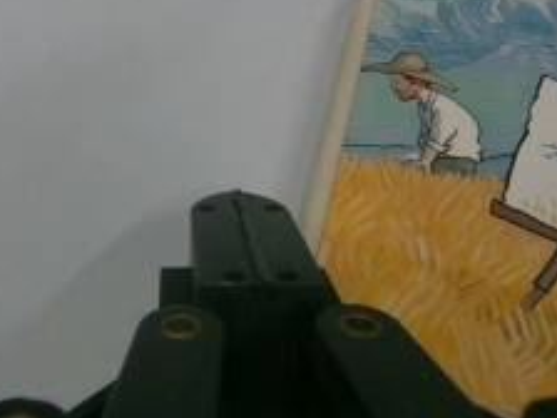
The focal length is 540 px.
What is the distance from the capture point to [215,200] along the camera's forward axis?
0.350 ft

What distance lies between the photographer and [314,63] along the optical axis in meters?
0.142

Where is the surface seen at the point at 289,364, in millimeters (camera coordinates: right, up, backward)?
(1, -22, -78)

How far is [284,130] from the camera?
133 mm

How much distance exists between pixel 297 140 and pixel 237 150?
0.58 inches

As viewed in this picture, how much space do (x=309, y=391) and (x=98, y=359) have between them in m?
0.048

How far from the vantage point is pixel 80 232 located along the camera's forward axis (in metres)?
0.113

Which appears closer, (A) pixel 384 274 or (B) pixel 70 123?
(A) pixel 384 274

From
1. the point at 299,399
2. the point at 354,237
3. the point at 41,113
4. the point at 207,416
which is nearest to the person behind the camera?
the point at 207,416

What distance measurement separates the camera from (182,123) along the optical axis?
12.9 cm

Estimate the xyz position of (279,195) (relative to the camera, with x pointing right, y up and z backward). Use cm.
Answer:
(0.0, 0.3, -12.6)

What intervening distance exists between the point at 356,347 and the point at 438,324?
2.9 cm

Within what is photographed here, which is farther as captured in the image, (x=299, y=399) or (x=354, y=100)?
(x=354, y=100)

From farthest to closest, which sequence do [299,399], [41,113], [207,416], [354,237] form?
[41,113], [354,237], [299,399], [207,416]

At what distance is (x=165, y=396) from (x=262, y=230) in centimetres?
3.8

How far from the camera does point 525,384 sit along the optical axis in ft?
0.307

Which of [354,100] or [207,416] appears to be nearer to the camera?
[207,416]

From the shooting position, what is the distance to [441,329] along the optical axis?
0.310 feet

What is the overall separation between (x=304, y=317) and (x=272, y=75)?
0.078 m

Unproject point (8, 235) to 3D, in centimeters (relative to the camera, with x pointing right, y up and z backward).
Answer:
(-5.8, -0.6, -11.0)

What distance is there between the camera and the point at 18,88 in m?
0.125

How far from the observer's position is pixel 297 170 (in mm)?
129

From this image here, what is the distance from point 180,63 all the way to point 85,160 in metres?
0.036
